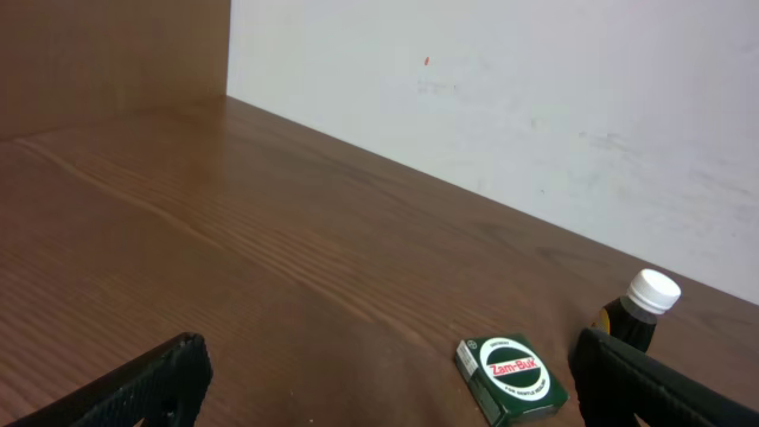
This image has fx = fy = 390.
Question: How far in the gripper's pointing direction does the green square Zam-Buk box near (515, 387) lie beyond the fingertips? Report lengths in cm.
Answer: 12.5

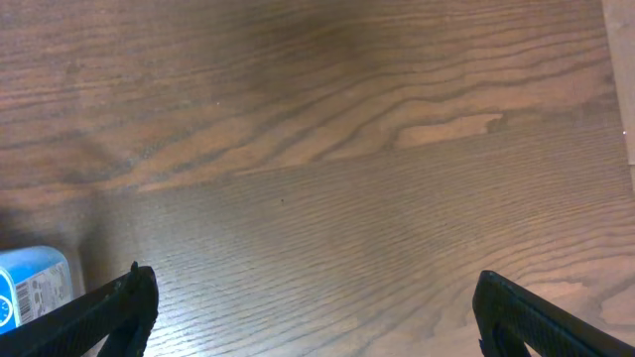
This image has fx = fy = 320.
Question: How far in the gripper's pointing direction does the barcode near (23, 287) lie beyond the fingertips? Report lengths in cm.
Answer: 7.3

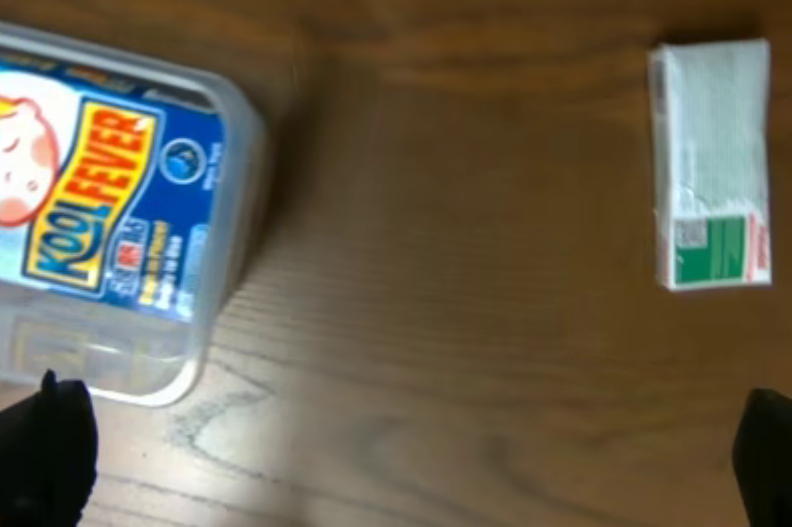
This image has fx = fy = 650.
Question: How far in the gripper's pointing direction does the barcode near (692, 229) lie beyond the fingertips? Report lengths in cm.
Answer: 21.3

